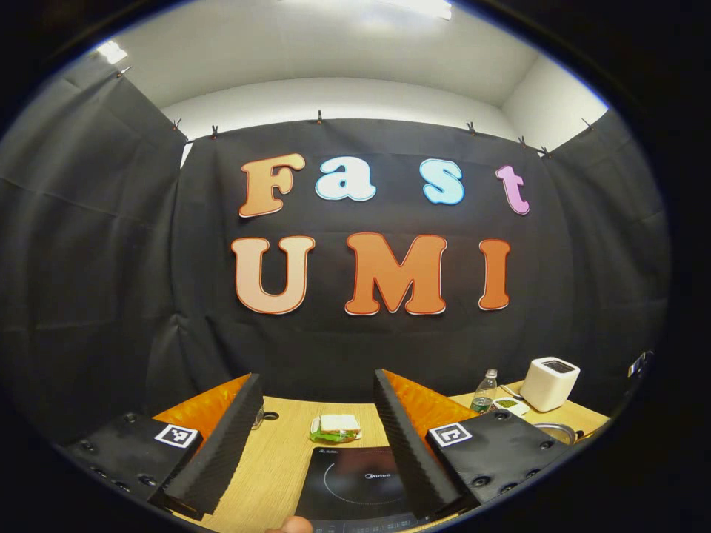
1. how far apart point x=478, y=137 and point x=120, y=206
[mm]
~1559mm
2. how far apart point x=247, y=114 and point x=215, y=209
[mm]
~1011mm
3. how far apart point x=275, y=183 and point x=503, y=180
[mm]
~1008mm
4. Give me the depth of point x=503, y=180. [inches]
~34.3in
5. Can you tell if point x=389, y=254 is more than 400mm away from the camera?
yes
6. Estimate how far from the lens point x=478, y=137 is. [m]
~0.939m
